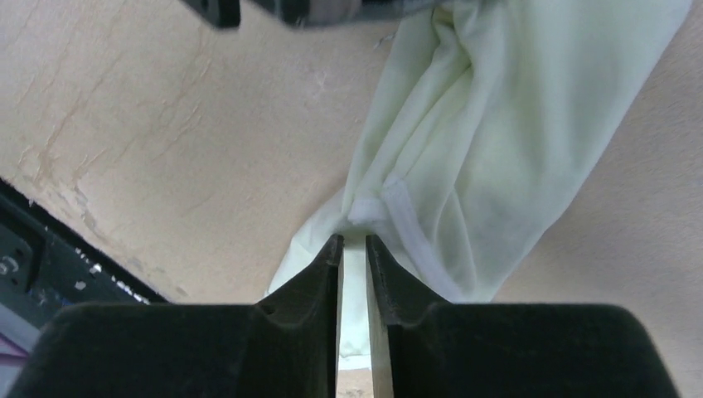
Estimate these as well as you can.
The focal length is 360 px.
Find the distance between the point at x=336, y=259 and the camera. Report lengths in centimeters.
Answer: About 11.3 cm
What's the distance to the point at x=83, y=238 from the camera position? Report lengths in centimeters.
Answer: About 24.4 cm
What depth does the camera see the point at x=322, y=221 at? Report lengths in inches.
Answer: About 6.6 in
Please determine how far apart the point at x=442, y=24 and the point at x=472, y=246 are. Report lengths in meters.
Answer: About 0.085 m
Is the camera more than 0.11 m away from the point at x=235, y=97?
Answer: Yes
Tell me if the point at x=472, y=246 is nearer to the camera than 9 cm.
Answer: No
